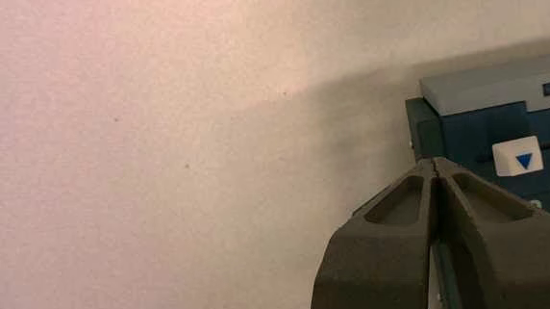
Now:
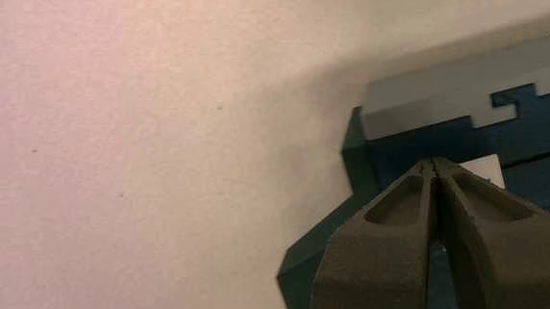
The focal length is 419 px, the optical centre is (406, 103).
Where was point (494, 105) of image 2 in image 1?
[546, 93]
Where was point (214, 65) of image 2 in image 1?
[286, 55]
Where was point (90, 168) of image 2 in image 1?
[165, 139]
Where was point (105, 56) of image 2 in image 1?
[191, 40]
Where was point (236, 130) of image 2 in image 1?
[298, 114]
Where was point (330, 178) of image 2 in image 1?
[377, 163]
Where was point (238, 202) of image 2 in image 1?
[293, 180]
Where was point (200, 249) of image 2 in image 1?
[253, 221]
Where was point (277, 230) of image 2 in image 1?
[325, 208]
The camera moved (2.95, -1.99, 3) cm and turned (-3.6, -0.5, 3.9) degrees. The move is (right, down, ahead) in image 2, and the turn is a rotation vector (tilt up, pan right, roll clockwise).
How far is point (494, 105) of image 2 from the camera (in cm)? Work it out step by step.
Same point in image 1: (546, 93)
Lens distortion: small
Corrected for the turn = (546, 93) rotated by (3.6, 0.5, -3.9) degrees = (549, 57)
Shift in x = 549 − 494 = 55 px
Pixels from centre = 549 − 406 = 143 px
Depth = (focal length × move right − pixels from centre × move ahead) ÷ shift = (419 × 2.95 − 143 × 3) ÷ 55 = (1236.05 − 429) ÷ 55 = 807.05 ÷ 55 = 14.7 cm
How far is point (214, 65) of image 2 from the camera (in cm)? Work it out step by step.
Same point in image 1: (286, 55)
Lens distortion: small
Corrected for the turn = (286, 55) rotated by (3.6, 0.5, -3.9) degrees = (285, 37)
Shift in x = 285 − 214 = 71 px
Pixels from centre = 285 − 406 = -121 px
Depth = (focal length × move right − pixels from centre × move ahead) ÷ shift = (419 × 2.95 − (-121) × 3) ÷ 71 = (1236.05 − (-363)) ÷ 71 = 1599.05 ÷ 71 = 22.5 cm
